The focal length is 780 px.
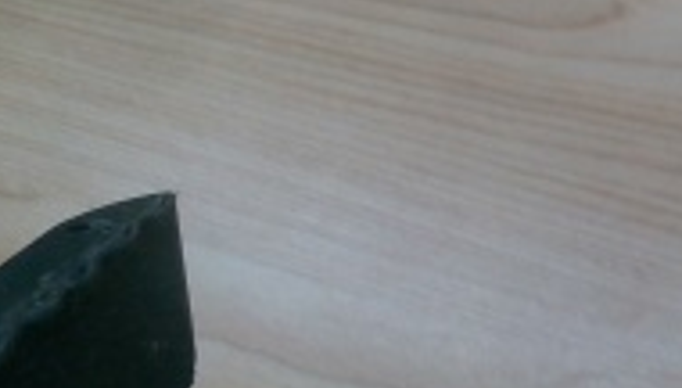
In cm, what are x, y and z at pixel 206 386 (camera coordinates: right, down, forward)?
(-2.7, 4.0, 17.2)

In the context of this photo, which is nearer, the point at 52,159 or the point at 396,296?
the point at 396,296

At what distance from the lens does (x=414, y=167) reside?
18.6cm

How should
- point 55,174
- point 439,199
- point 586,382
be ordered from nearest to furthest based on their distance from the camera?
1. point 586,382
2. point 439,199
3. point 55,174

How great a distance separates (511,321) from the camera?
16.4 cm

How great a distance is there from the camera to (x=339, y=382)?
167 mm

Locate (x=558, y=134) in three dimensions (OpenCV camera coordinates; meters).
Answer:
(0.052, -0.014, 0.182)

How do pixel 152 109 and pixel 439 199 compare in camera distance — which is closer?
pixel 439 199

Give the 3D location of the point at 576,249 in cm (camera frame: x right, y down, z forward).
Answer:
(5.2, 1.3, 16.8)

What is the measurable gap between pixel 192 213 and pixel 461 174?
0.063 metres

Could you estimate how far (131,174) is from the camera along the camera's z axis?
201mm

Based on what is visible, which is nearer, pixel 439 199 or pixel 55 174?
pixel 439 199

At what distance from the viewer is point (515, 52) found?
0.639ft

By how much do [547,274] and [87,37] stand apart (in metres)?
0.137

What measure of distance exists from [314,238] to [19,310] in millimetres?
114

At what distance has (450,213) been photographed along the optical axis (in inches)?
7.03

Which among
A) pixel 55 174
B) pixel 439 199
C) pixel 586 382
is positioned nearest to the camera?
pixel 586 382

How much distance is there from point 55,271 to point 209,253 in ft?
0.364

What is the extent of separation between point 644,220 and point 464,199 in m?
0.041

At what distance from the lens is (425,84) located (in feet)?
0.642

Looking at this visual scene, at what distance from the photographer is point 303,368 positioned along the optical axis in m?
0.170

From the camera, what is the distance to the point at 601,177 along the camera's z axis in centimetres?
17.4

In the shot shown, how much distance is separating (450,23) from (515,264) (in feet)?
0.228
